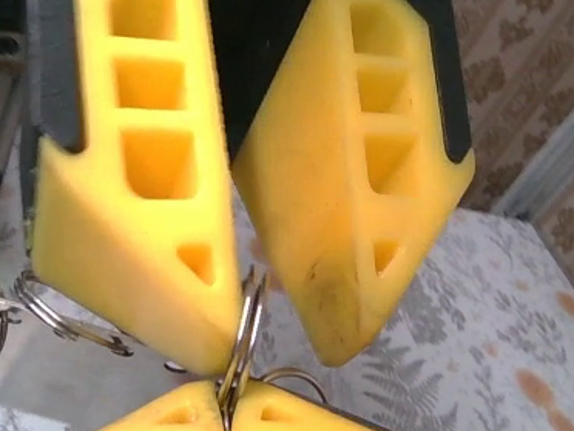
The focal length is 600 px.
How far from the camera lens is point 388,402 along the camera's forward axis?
1.822 ft

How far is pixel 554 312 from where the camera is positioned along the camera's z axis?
76.2 centimetres

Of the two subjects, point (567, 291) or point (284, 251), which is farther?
point (567, 291)

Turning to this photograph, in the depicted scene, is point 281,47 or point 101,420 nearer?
point 281,47

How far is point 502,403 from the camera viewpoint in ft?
2.010

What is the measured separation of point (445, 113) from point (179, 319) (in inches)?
2.25

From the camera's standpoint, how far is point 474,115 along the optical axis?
2.767ft

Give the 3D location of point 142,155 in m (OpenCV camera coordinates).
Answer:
(-0.021, -0.009, 0.086)

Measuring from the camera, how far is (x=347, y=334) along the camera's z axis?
0.316 feet

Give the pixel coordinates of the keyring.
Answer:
(247,312)

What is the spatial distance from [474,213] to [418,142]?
0.792 m

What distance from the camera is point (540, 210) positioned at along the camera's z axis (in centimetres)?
94.7

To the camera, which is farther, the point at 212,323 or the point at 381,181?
the point at 381,181

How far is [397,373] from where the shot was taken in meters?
0.587

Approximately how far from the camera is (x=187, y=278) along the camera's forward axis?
80 millimetres

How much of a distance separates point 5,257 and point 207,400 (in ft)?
1.549

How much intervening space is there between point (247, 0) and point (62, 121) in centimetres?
6.6

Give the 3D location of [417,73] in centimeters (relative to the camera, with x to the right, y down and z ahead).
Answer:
(2.2, -2.4, 10.5)
